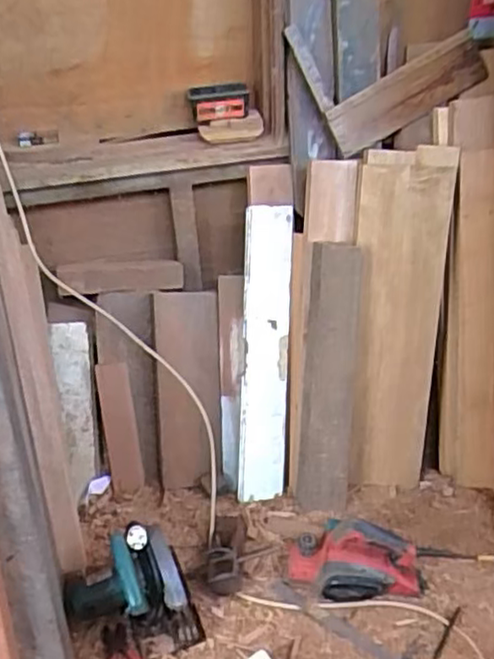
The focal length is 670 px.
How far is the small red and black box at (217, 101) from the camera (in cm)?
149.5
